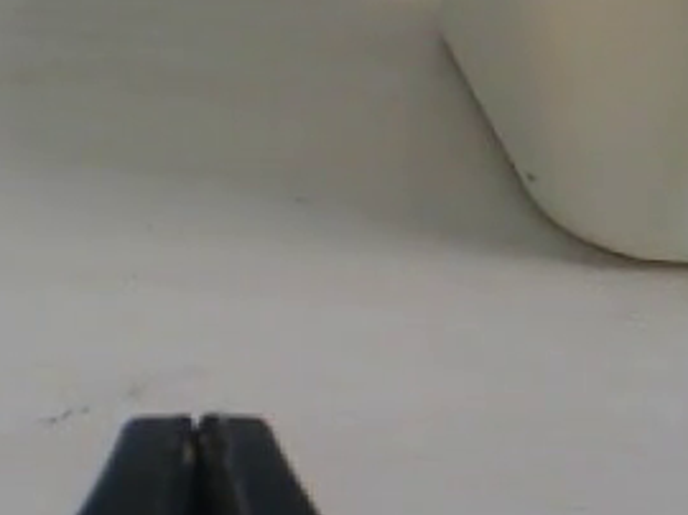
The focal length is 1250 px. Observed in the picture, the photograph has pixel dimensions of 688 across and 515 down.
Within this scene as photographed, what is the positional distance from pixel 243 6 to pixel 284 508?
55.1 centimetres

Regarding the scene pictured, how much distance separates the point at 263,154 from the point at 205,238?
0.067m

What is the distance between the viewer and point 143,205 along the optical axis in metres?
0.472

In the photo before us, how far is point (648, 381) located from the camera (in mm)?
438

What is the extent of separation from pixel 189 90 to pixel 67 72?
0.182 feet

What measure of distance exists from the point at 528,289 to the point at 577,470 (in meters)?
0.089

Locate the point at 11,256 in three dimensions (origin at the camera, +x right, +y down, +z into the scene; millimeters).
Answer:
(-117, 0, 435)

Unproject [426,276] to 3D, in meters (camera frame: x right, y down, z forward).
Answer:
(0.030, 0.007, 0.466)

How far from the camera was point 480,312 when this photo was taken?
453 mm

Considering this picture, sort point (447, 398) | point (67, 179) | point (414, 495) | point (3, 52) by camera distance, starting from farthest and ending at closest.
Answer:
1. point (3, 52)
2. point (67, 179)
3. point (447, 398)
4. point (414, 495)

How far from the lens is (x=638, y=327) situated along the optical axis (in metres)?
0.461

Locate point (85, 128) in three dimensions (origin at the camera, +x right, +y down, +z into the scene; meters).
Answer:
(-0.107, -0.053, 0.511)

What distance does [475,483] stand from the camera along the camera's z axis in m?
0.386

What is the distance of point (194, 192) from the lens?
48.6 cm

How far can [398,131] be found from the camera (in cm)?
54.9

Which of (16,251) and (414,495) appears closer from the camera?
(414,495)

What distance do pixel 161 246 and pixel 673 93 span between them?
0.186m

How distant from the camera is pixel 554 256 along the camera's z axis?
0.489 meters

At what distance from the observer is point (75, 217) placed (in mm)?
459

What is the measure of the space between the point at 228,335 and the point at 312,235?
0.231 ft

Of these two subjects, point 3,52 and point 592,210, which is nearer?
point 592,210

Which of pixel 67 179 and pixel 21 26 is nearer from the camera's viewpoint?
pixel 67 179

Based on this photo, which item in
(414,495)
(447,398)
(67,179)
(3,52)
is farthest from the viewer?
(3,52)
